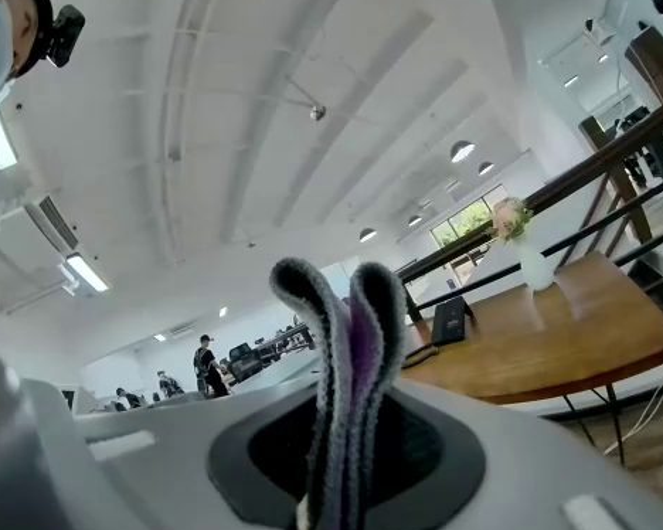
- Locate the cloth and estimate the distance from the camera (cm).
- column 344, row 383, 8 cm
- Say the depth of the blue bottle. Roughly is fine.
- I don't see any blue bottle in this image.
